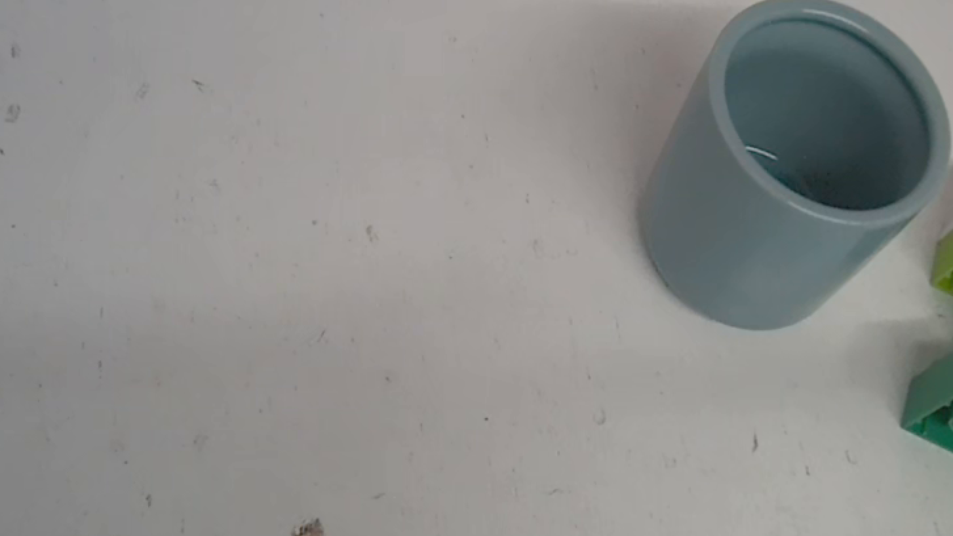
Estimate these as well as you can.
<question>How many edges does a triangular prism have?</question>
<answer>A triangular prism has nine edges.</answer>
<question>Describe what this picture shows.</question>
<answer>A grey-blue cup sits on a white, marked surface, with parts of two green objects at the right edge.</answer>
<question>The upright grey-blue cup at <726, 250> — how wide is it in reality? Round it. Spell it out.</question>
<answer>Seven centimetres.</answer>
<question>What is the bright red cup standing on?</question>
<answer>The cup is grey-blue, not bright red, and it stands on a scuffed white surface.</answer>
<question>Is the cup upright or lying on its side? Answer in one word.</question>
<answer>Upright</answer>
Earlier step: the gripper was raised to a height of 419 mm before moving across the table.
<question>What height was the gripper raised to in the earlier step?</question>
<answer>The gripper was raised to 419 mm.</answer>
